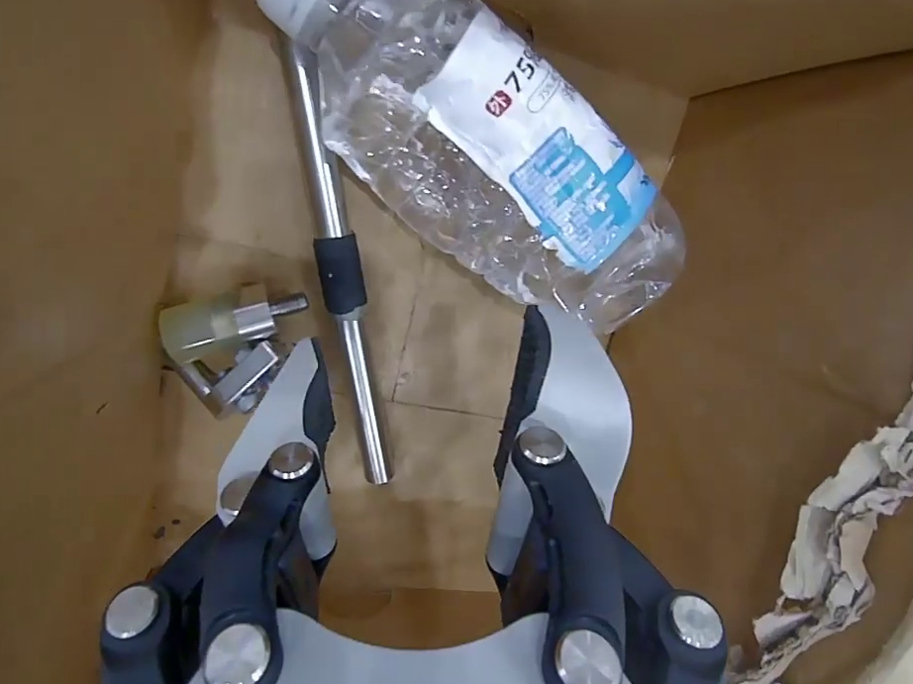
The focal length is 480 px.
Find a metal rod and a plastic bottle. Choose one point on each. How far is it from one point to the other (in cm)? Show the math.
Metal rod: at (299, 59), depth ≈ 17.7 cm
Plastic bottle: at (457, 125), depth ≈ 15.8 cm
Difference in the image plane ≈ 6.7 cm
Depth difference = 17.7 - 15.8 = 1.9 cm
Distance = √(difference in the image plane² + depth difference²) = √(6.7² + 1.9²) = 7.0 cm
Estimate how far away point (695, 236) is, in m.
0.215
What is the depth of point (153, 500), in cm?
23.4
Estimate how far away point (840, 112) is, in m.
0.156
